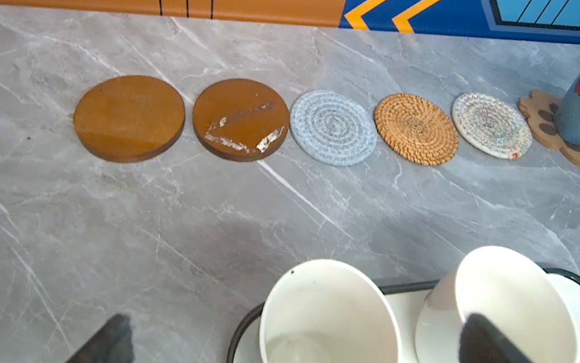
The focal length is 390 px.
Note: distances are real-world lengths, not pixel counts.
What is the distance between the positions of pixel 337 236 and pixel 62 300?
0.24 metres

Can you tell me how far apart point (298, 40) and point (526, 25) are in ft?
1.42

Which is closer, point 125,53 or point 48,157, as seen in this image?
point 48,157

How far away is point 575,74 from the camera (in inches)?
24.25

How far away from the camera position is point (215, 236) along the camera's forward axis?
373 mm

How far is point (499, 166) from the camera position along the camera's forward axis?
0.48 m

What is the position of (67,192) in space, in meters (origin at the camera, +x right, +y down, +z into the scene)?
(-0.205, 0.007, 0.372)

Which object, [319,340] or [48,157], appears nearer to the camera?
[319,340]

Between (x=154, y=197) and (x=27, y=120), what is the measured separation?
159mm

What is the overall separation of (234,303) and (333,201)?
5.36 inches

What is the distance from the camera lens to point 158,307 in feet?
1.10

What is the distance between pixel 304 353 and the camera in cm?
32.9

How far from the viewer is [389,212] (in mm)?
418

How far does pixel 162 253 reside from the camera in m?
0.36

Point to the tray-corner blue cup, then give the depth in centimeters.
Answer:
[328,353], 32.5 centimeters

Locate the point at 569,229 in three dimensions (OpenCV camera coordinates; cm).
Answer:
(31.3, 4.8, 44.5)

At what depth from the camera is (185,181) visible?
15.64 inches

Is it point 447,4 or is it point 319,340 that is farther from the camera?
point 447,4

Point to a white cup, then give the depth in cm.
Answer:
(509,317), 30.9 cm
